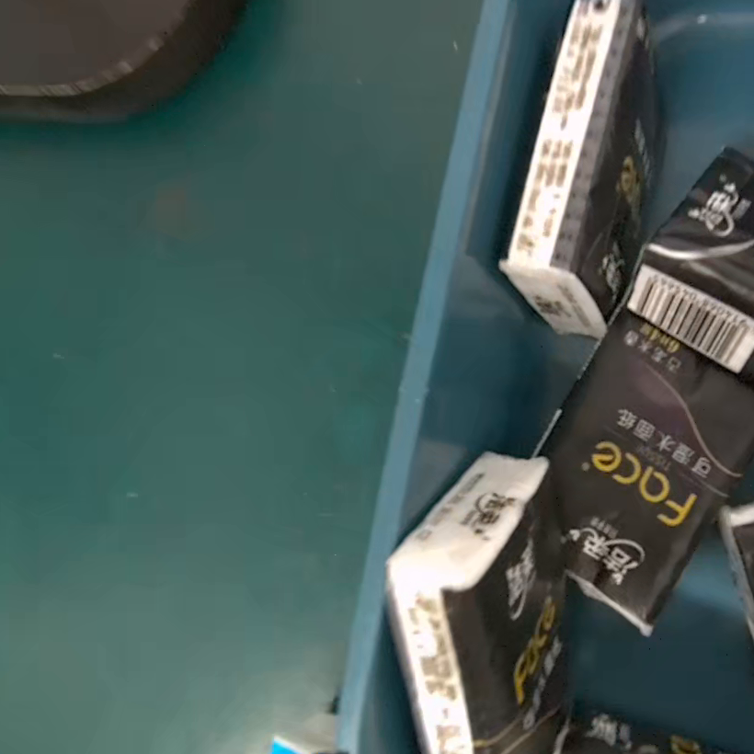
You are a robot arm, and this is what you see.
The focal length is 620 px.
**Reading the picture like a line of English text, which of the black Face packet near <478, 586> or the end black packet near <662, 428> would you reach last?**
the end black packet

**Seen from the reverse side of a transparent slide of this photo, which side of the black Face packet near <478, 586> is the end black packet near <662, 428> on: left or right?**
left

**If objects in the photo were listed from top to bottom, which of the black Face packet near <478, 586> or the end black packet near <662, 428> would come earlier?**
the end black packet

